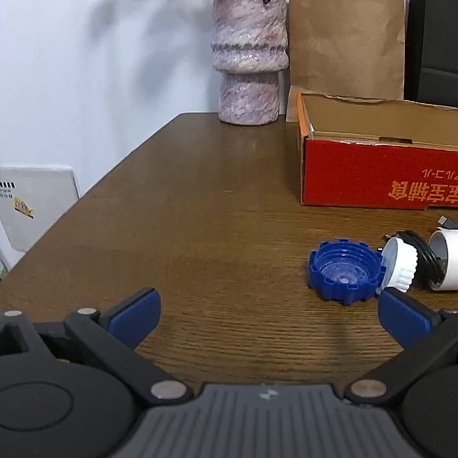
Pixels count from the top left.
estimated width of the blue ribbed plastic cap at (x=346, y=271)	5.3 centimeters
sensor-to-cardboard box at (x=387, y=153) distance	30.5 centimeters
